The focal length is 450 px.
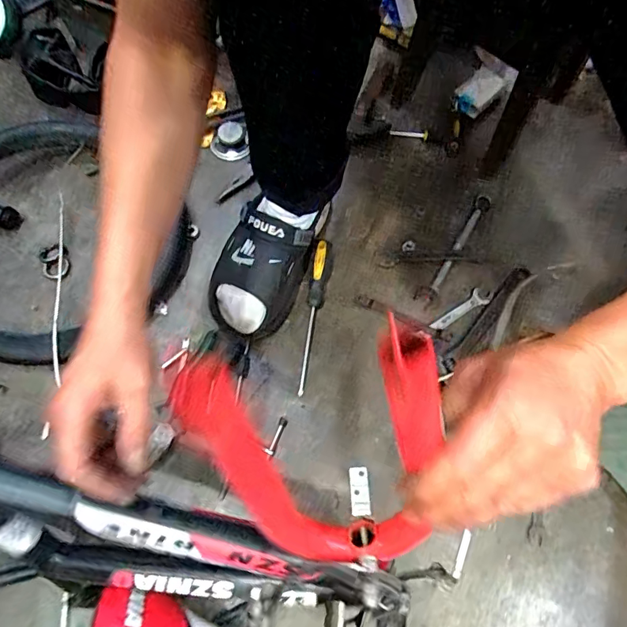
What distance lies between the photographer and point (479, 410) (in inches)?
10.03

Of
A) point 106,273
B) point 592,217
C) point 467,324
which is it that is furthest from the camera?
point 592,217

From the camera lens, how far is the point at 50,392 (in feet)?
2.013

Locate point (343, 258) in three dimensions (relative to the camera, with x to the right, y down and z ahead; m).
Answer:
(0.044, -0.081, 0.663)

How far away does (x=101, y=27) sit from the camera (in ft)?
2.472

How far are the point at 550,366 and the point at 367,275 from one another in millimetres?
398

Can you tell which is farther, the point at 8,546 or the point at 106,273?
the point at 8,546

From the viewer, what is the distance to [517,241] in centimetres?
68.6

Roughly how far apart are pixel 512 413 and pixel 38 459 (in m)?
0.580

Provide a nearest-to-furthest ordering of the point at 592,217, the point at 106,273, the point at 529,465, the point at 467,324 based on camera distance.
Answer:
the point at 529,465
the point at 106,273
the point at 467,324
the point at 592,217

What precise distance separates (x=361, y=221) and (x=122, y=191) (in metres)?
0.394

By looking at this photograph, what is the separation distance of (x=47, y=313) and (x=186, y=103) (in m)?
0.424

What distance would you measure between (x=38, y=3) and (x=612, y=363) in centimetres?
104.4

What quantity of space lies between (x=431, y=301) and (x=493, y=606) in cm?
37.9

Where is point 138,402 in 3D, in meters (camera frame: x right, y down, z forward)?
(-0.134, 0.068, 0.344)

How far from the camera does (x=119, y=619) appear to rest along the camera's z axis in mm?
424

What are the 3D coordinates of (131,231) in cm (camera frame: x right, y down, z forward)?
(-15.0, -6.8, 37.2)

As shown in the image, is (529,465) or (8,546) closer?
(529,465)

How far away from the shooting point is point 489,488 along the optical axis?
26.3 centimetres

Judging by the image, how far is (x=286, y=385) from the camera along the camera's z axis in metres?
0.607

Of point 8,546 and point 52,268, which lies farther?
point 52,268

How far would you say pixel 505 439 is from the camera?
24.9 cm

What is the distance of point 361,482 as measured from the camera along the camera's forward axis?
376mm
